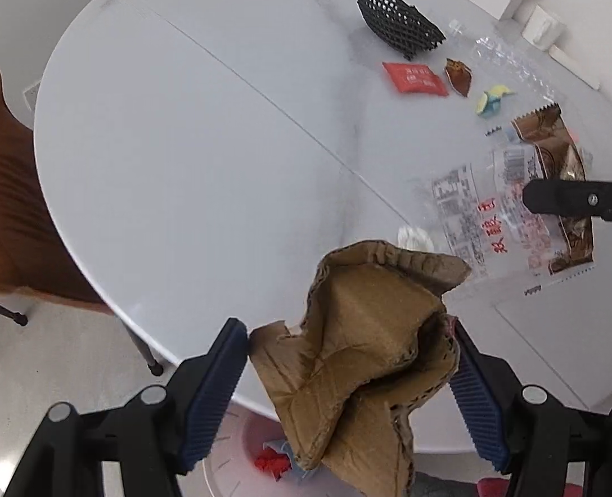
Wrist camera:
[INFO] the spot at pixel <312, 191> depth from viewpoint: 30.0 cm
[INFO] further back: the spot at pixel <75, 232> or the spot at pixel <292, 103>: The spot at pixel <292, 103>
[INFO] the spot at pixel <224, 260> observed depth: 26.2 cm
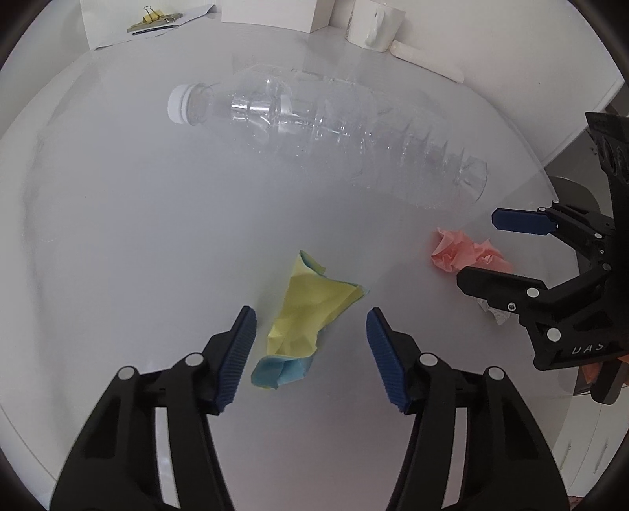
[INFO] the spot at pixel <227, 72> depth from viewpoint: 20.3 cm
[INFO] further back: the spot at pixel <208, 103> or the spot at pixel <175, 366>: The spot at pixel <208, 103>
[INFO] the spot at pixel <241, 108> observed depth: 11.7 cm
